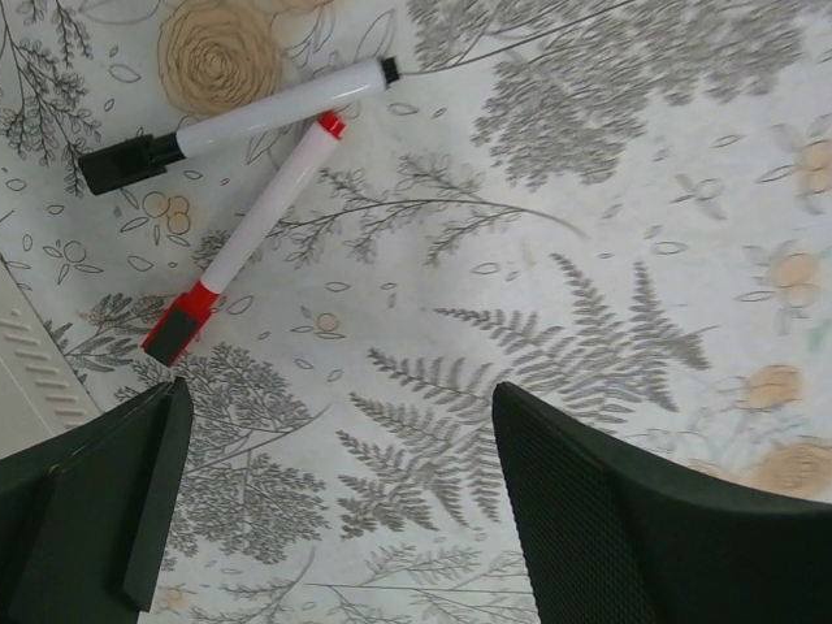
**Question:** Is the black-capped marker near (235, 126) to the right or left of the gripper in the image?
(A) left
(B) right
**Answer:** (A) left

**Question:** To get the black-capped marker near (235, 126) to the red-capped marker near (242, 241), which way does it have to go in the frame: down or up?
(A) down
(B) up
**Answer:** (A) down

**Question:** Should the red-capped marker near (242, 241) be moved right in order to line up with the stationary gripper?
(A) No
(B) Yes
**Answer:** (B) Yes

